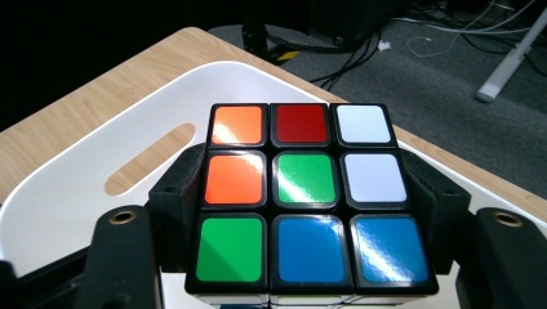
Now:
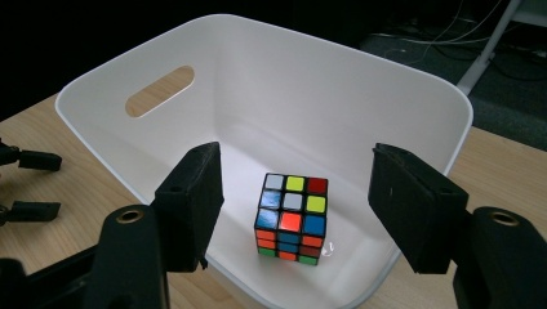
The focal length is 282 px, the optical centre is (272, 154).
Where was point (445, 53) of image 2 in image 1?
[475, 44]
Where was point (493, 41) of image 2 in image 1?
[533, 34]
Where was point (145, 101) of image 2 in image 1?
hidden
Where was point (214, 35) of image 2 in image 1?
[222, 84]
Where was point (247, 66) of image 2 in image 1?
hidden
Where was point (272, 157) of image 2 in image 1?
hidden
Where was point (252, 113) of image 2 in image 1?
hidden
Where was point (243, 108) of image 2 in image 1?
hidden
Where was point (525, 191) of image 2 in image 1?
out of view
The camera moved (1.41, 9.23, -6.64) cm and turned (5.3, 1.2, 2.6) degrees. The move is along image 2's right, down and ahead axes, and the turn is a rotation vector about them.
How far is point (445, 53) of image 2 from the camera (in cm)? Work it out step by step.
In image 1: (475, 44)
Lens distortion: small
Without the rotation = (475, 44) rotated by (-5.3, -1.2, -2.6) degrees = (456, 66)
Disparity in y = 66 - 53 = 13 px
Pixels from centre = 66 - 154 = -88 px
Depth = (focal length × move down - pixels from centre × move ahead) / disparity = (282 × 9.23 - (-88) × (-6.64)) / 13 = (2602.86 - 584.32) / 13 = 2018.54 / 13 = 155.3 cm
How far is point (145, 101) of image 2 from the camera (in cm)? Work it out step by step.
In image 1: hidden, so can't triangulate
Depth ≈ 44.1 cm
